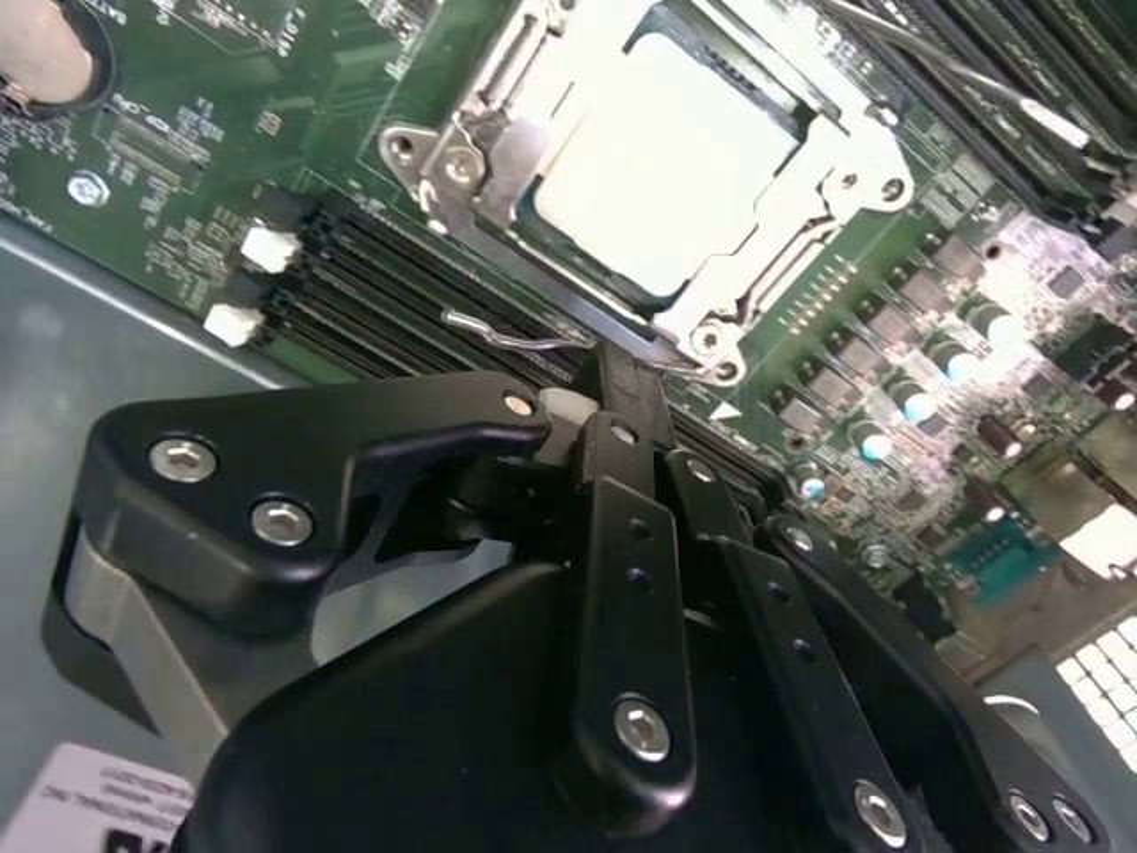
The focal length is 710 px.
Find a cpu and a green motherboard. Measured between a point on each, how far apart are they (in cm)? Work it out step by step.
Cpu: pixel (668, 169), depth ≈ 14.9 cm
Green motherboard: pixel (194, 141), depth ≈ 15.0 cm
Difference across the image ≈ 10.2 cm
Depth difference = 15.0 - 14.9 = 0.1 cm
Total distance = √(difference across the image² + depth difference²) = √(10.2² + 0.1²) = 10.2 cm
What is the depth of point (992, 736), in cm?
8.7
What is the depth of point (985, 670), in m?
0.206
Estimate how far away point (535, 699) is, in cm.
7.0
